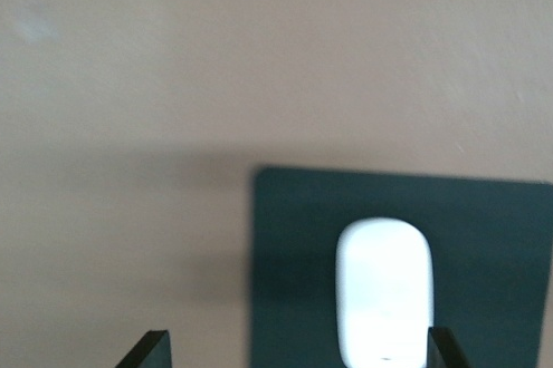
From the hand's current position, the small white oval mouse is to the right.
The forward distance from the fingertips along the gripper's axis to the small white oval mouse is 11.1 cm.
